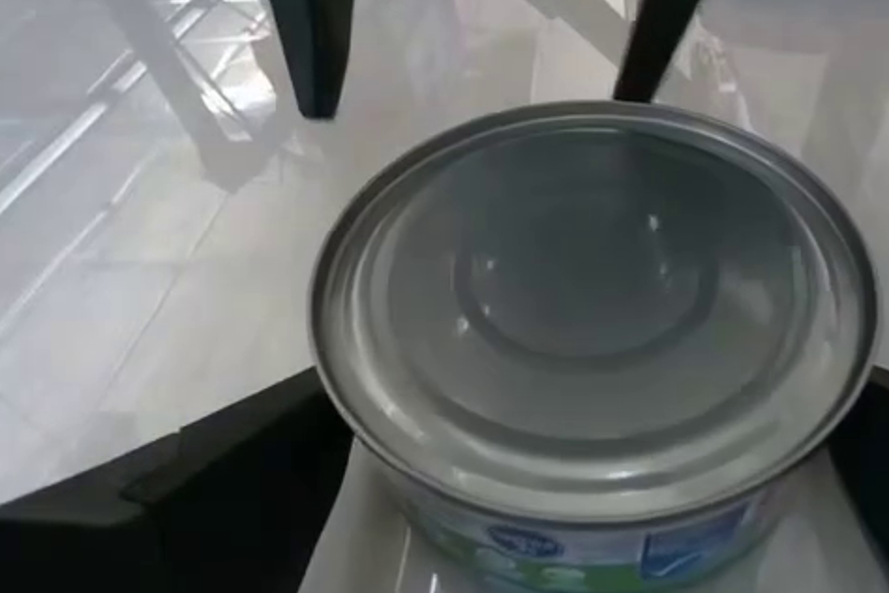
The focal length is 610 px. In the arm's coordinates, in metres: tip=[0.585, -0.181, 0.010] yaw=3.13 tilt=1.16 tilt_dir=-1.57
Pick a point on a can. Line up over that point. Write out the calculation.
Can: at (595, 284)
Spot straight below the gripper: (592, 380)
Offset right in the picture ≈ 0.000 m
Offset up in the picture ≈ 0.002 m
Picture right, in the arm's axes = (cos(yaw), sin(yaw)) = (cos(3.13), sin(3.13)) = (-1.000, 0.012)
Picture up, in the arm's axes = (-sin(yaw), cos(yaw)) = (-0.012, -1.000)
Move = offset right * picture right + offset up * picture up = 0.000 * (-1.000, 0.012) + 0.002 * (-0.012, -1.000) = (0.000, -0.002) m
Goal = tip + move = (0.585, -0.181) + (0.000, -0.002) = (0.585, -0.183) m
Length of the move = sqrt(0.000^2 + (-0.002)^2) = 0.002 m
Lined up already (within 0.02 m)? 0.002 < 0.02, so yes
